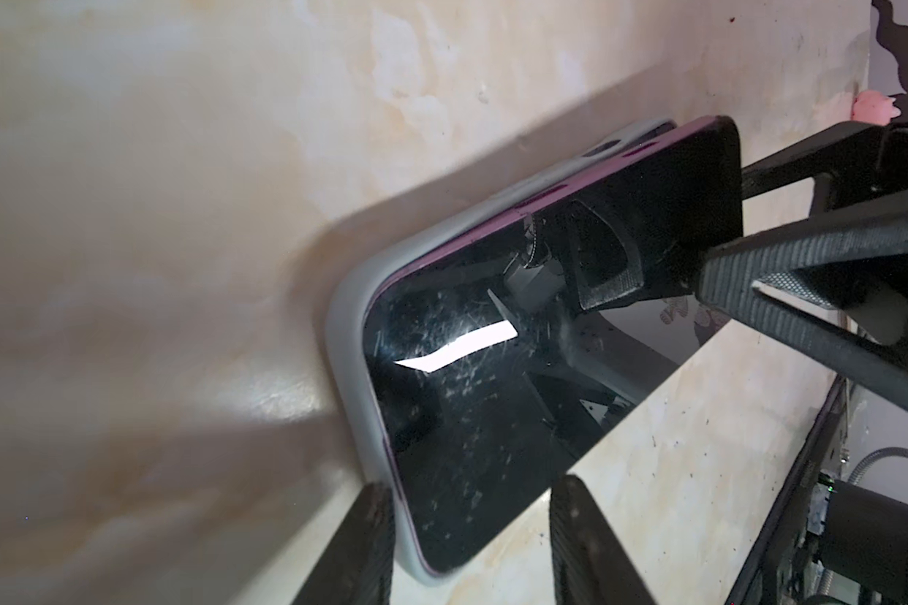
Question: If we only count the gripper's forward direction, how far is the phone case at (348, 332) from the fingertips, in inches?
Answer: 0.6

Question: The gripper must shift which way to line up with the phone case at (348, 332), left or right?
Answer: left

